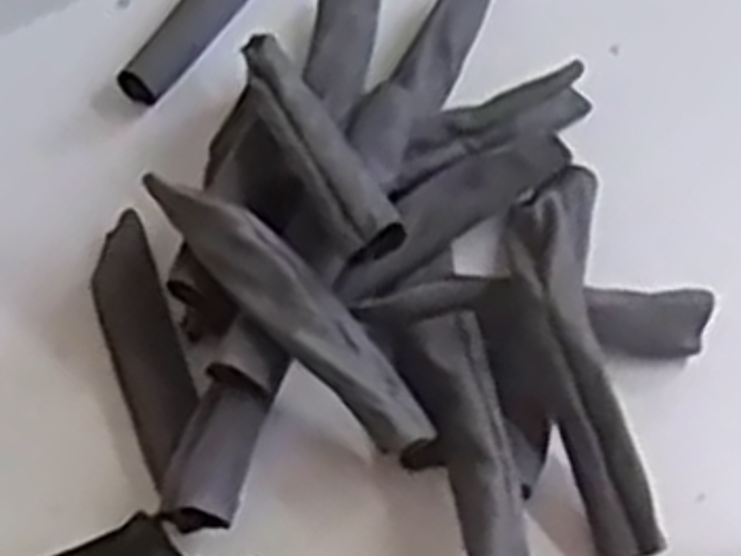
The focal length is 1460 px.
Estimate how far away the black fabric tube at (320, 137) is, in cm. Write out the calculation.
Opposite edges: (243, 48), (386, 250)
Actual size ≈ 12.7 cm
Size in the image = √((386 − 243)² + (250 − 48)²) = 247 px
Depth = focal length × actual size / size in the image = 1460 × 12.7 / 247 = 75.1 cm
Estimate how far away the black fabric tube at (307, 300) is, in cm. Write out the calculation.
Opposite edges: (149, 175), (425, 449)
Actual size ≈ 18.9 cm
Size in the image = √((425 − 149)² + (449 − 175)²) = 389 px
Depth = focal length × actual size / size in the image = 1460 × 18.9 / 389 = 70.9 cm
